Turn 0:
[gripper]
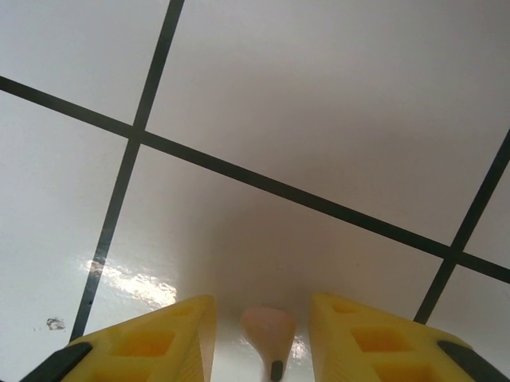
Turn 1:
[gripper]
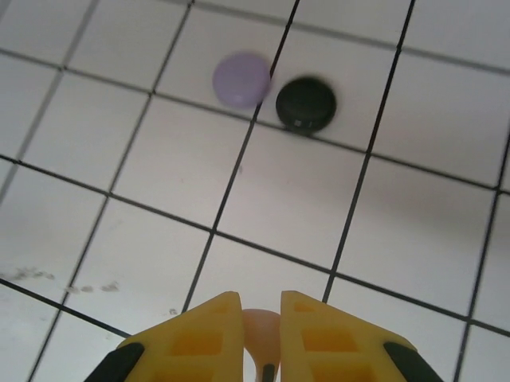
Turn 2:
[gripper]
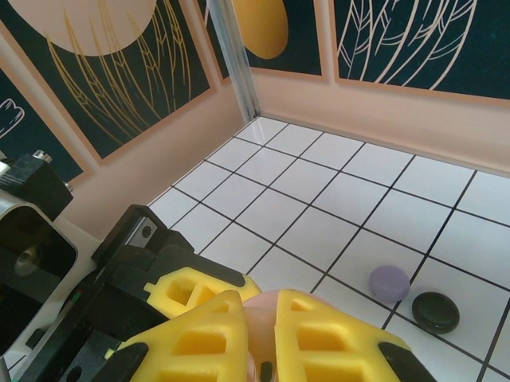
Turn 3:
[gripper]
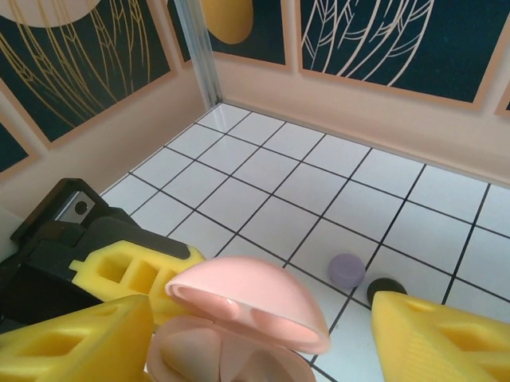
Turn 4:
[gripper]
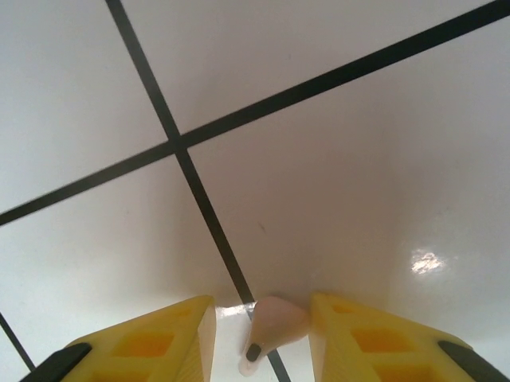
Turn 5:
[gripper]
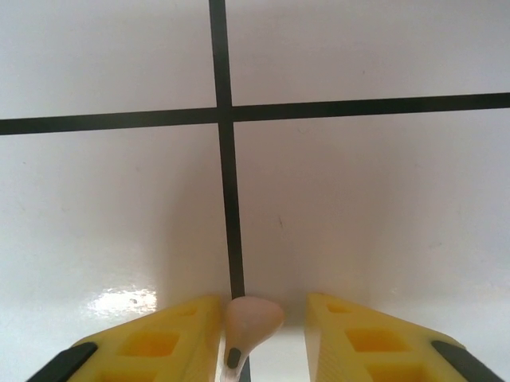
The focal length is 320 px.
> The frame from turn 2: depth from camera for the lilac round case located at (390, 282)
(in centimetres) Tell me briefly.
It's 40.2 cm away.
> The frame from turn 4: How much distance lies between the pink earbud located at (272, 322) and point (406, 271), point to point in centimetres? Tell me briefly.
Just about 4.1 cm.
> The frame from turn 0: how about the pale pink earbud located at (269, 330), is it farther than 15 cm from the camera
no
